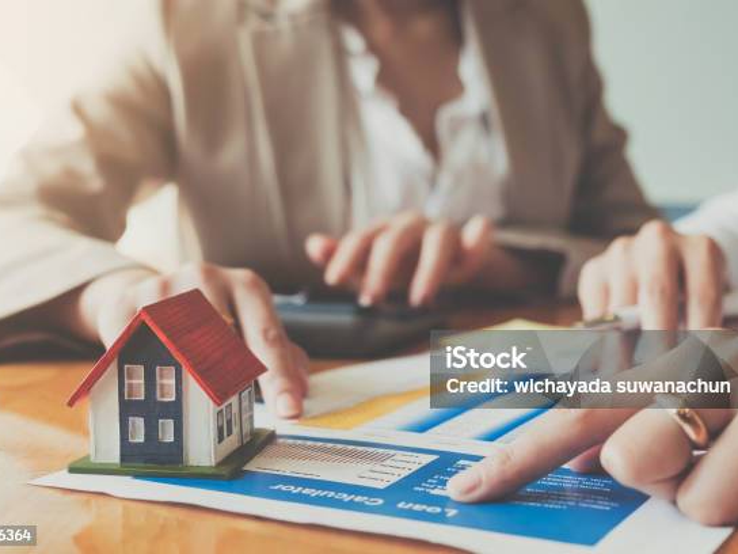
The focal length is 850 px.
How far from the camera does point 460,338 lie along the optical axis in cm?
71

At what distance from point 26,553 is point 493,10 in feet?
3.57

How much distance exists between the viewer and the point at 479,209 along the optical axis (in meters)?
1.19

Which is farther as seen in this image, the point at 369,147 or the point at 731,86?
the point at 731,86

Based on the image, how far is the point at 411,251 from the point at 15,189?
40cm

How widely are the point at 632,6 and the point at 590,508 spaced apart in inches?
82.0

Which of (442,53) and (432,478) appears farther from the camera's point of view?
(442,53)

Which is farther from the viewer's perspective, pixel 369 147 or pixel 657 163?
pixel 657 163

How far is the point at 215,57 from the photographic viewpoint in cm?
107

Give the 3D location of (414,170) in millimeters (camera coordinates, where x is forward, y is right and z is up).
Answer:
(1160, 62, 145)

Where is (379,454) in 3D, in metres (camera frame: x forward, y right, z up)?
(0.41, 0.00, -0.09)

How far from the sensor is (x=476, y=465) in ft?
1.18

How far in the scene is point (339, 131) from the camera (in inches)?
43.3

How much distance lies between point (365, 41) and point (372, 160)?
18cm

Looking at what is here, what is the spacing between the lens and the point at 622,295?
2.26 feet

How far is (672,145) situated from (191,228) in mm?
1480

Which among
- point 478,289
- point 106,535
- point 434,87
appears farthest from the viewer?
point 434,87

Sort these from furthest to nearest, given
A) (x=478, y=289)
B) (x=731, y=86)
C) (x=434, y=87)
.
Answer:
(x=731, y=86) > (x=434, y=87) > (x=478, y=289)

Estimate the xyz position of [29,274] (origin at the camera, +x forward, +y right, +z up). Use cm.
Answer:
(73, -29, 0)

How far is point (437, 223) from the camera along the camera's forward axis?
89cm

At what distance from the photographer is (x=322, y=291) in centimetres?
106

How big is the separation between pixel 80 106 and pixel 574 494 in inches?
32.5

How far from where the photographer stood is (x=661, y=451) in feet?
1.10
